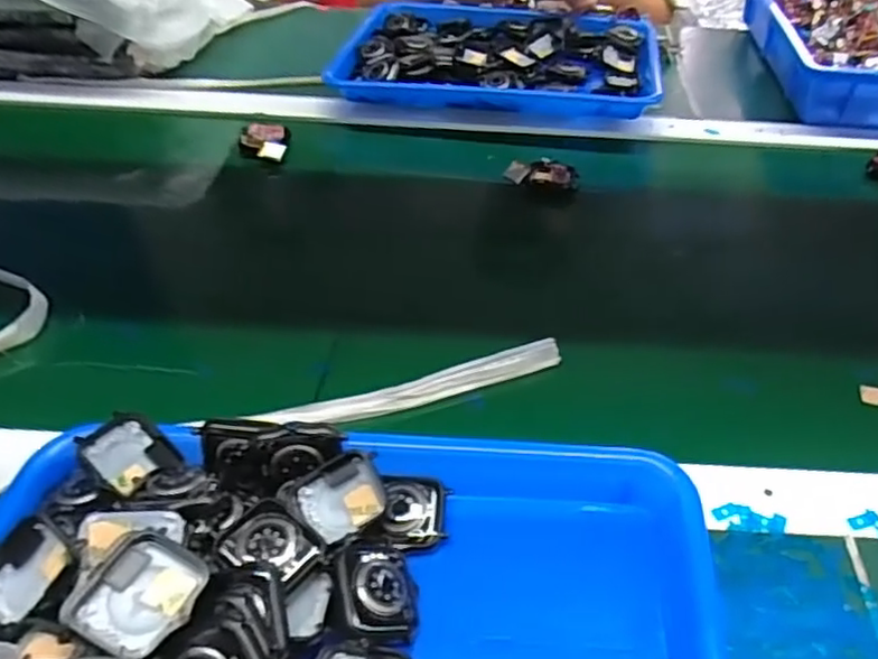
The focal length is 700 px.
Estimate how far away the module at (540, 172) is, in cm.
61.4
